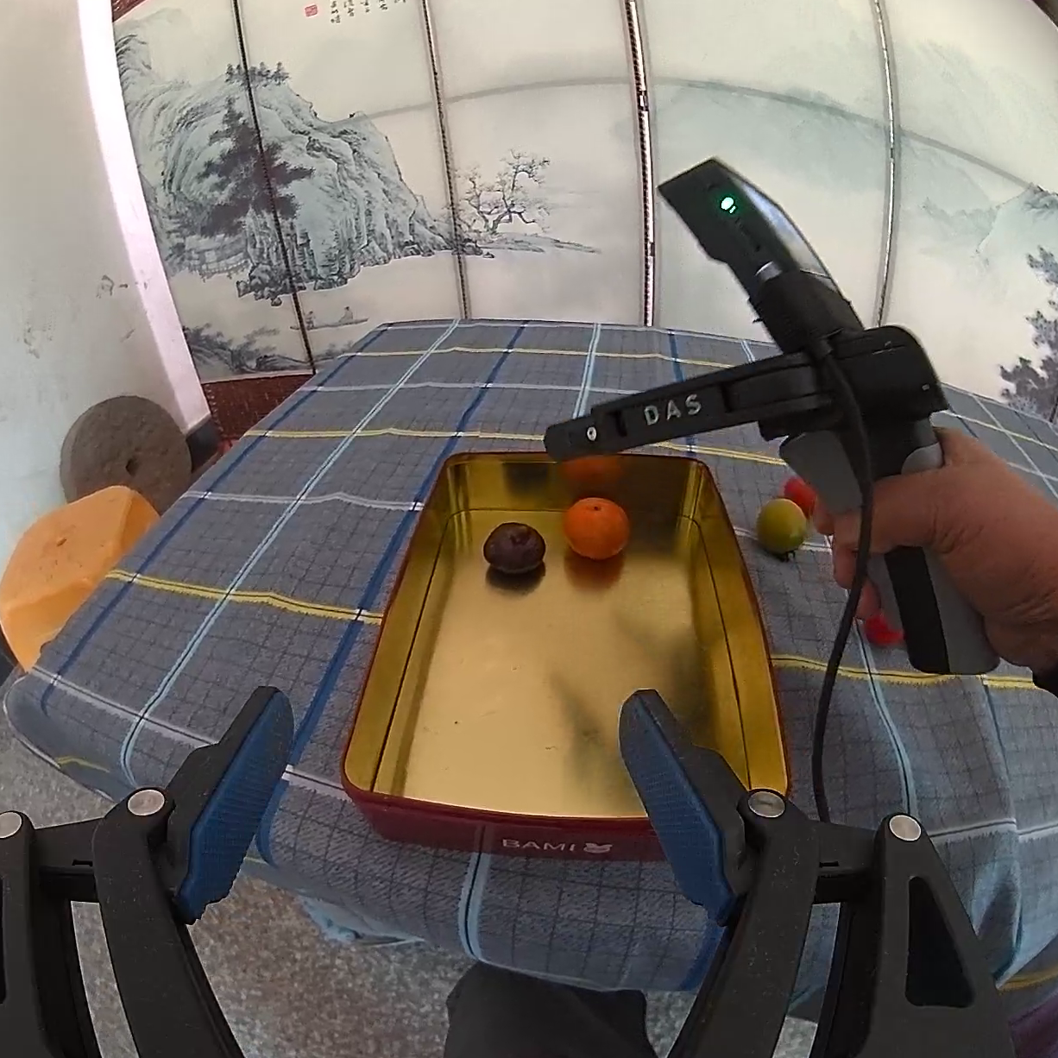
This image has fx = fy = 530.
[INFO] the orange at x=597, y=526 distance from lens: 31.0 centimetres
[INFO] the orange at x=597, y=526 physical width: 4.1 centimetres
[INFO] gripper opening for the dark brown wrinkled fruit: 3.7 centimetres
